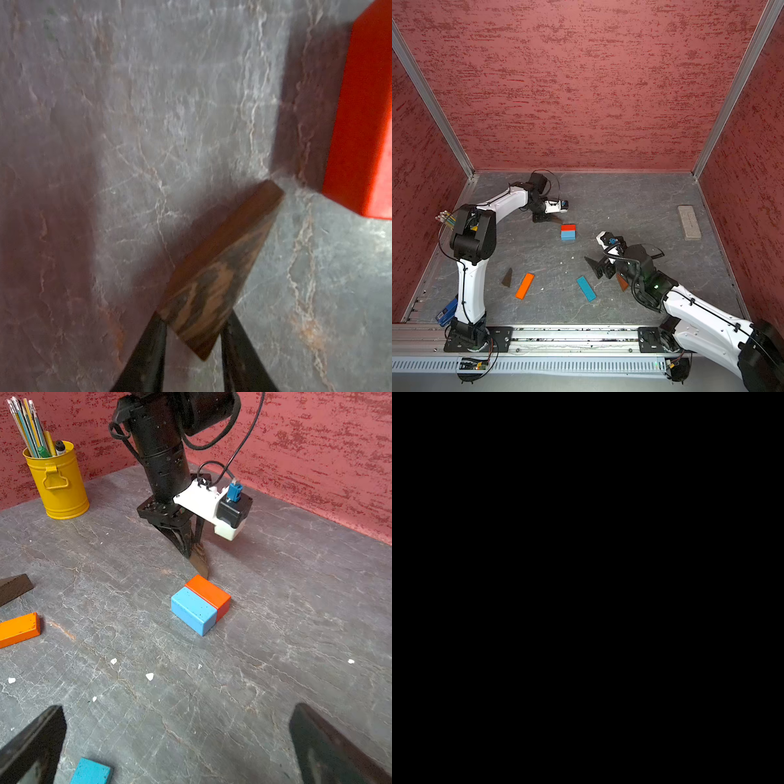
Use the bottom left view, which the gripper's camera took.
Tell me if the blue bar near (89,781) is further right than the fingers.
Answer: No
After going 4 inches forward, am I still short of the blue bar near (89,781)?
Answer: No
